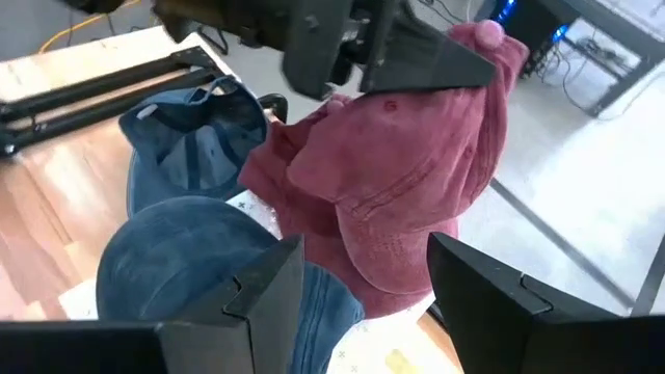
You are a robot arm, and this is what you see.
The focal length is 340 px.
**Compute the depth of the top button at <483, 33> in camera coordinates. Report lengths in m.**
0.187 m.

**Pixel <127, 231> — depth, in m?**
0.279 m.

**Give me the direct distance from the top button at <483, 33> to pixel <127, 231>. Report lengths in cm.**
30.0 cm.

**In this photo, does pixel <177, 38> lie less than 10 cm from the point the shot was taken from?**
No.

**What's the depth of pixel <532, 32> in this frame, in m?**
2.216 m.

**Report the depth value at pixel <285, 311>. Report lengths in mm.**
80 mm.

